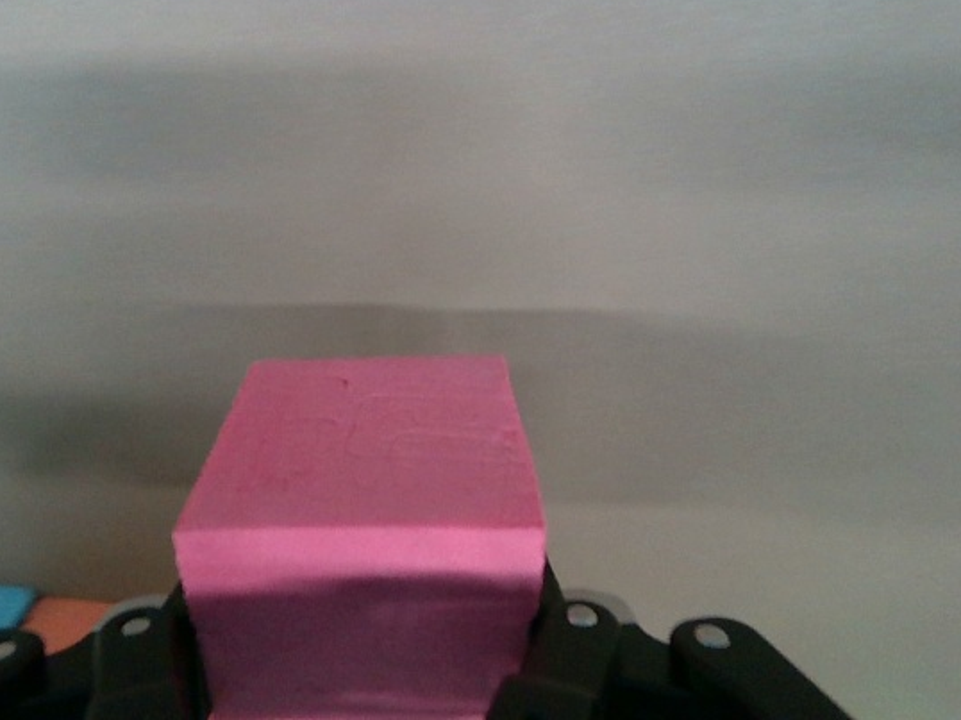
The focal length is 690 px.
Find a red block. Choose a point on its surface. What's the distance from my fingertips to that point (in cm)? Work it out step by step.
Where the fingertips would meet: pixel (376, 545), depth ≈ 16.4 cm
Red block: pixel (359, 533), depth ≈ 11.0 cm
Forward = object depth - fingertip depth = 11.0 - 16.4 = -5.4 cm
Right of the fingertips ≈ 0.1 cm
Down from the fingertips ≈ -2.2 cm
Total distance = sqrt(forward^2 + right^2 + down^2) = sqrt((-5.4)^2 + 0.1^2 + (-2.2)^2) = 5.8 cm
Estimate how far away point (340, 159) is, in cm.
20.0
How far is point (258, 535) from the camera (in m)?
0.110
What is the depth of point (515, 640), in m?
0.116
